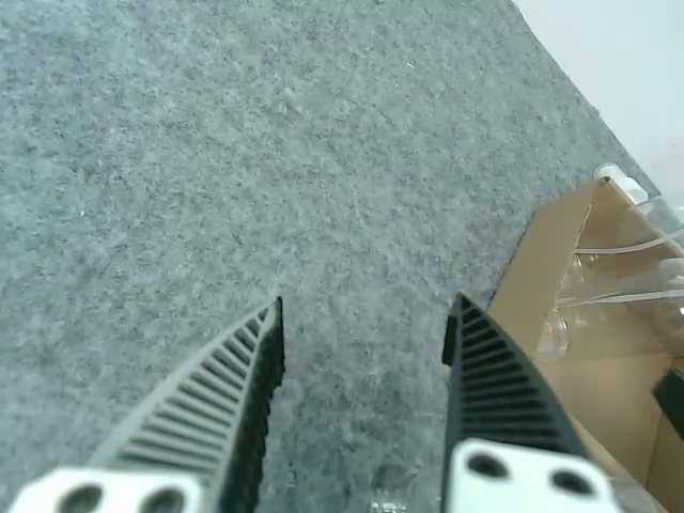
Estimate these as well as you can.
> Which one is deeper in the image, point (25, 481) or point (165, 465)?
point (25, 481)
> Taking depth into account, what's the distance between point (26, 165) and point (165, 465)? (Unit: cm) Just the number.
17.3
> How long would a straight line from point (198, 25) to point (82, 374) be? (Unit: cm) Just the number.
18.8
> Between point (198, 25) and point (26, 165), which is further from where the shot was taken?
point (198, 25)
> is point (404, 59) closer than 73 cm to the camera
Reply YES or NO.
YES
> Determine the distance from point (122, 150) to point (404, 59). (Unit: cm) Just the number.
19.9
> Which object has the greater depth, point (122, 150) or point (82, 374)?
point (122, 150)
